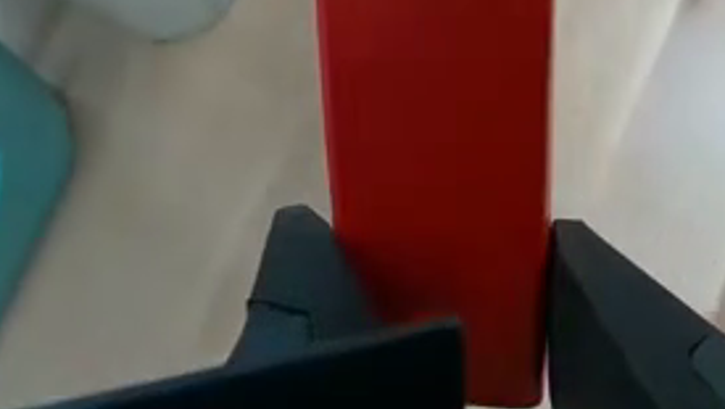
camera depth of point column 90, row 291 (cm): 27.3
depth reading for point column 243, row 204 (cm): 26.9
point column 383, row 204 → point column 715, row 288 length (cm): 18.2
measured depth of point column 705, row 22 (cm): 25.2
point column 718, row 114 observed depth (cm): 24.8
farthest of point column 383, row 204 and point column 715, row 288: point column 715, row 288
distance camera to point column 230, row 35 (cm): 27.7
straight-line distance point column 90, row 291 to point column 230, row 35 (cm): 8.9
